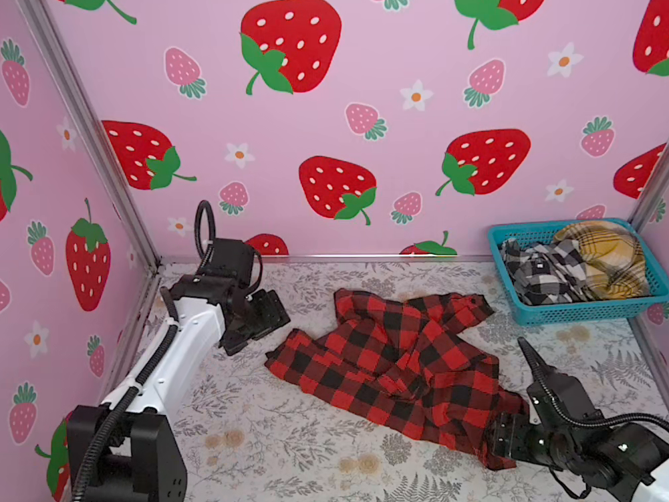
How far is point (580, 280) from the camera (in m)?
1.092
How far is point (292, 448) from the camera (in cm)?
92.5
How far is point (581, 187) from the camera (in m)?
1.122
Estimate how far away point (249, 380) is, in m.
1.020
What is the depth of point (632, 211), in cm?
116.0
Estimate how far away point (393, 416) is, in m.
0.954
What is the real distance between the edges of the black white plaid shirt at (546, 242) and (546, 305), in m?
0.183
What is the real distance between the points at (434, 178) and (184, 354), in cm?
74.2
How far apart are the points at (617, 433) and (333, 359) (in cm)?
56.6
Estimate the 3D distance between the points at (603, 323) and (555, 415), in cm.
58.1
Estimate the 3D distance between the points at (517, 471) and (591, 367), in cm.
30.4
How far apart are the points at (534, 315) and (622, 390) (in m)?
0.227
